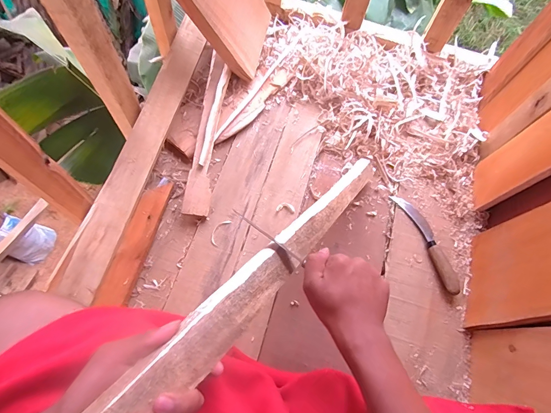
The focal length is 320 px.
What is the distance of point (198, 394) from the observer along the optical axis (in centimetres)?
30.0

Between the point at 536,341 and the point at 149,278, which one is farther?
the point at 149,278

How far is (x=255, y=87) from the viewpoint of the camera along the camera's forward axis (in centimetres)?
71.8

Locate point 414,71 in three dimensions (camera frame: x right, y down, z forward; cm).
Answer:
(31.9, -31.1, 74.5)

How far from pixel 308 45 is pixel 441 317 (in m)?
0.63

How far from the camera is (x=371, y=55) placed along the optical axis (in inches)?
28.93

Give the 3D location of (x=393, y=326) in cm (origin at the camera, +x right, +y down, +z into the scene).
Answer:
(20.6, 20.7, 56.1)

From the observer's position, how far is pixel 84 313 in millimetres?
357

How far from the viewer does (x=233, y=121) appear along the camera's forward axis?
68.3 centimetres

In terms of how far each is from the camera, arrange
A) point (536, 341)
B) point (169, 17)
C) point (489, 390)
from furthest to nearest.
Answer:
1. point (169, 17)
2. point (489, 390)
3. point (536, 341)

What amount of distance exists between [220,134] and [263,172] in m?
0.12

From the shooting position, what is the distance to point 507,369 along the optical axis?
46.1 centimetres

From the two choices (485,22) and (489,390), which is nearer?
(489,390)

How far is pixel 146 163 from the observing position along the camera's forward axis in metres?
0.58

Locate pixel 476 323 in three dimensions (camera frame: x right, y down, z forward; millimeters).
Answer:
(336, 195, 540)

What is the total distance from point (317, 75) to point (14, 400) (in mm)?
718

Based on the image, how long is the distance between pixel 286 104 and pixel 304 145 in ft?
0.37

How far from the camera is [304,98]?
0.74 m

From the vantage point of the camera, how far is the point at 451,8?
2.244 feet

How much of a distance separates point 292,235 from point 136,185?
30.6 centimetres

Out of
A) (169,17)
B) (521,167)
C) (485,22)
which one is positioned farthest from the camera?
(485,22)

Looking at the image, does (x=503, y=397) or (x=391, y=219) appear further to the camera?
(x=391, y=219)

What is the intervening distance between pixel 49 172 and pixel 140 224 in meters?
0.15
